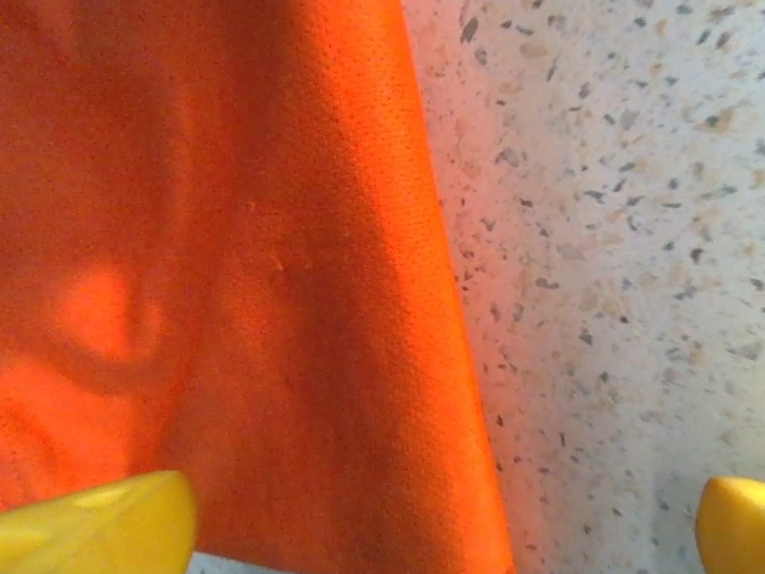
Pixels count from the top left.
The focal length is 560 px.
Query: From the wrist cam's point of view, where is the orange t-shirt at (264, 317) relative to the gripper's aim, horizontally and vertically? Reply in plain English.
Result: You point straight at the orange t-shirt at (264, 317) after moving 0.042 m to the left and 0.010 m up.
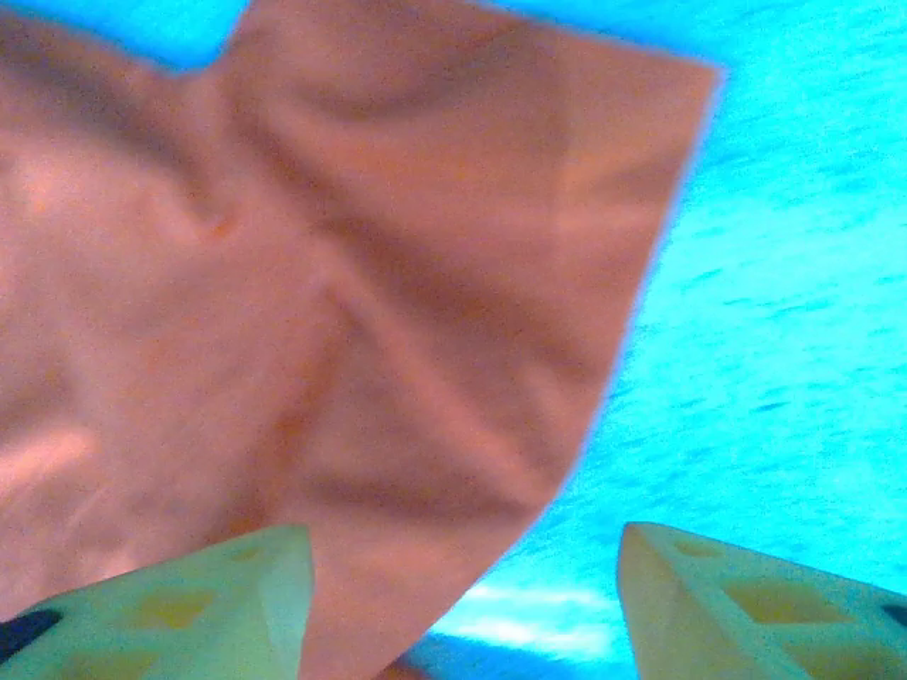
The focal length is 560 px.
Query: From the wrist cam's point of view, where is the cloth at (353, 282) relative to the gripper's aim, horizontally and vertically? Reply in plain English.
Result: You point straight at the cloth at (353, 282) after moving 0.037 m to the left and 0.008 m up.
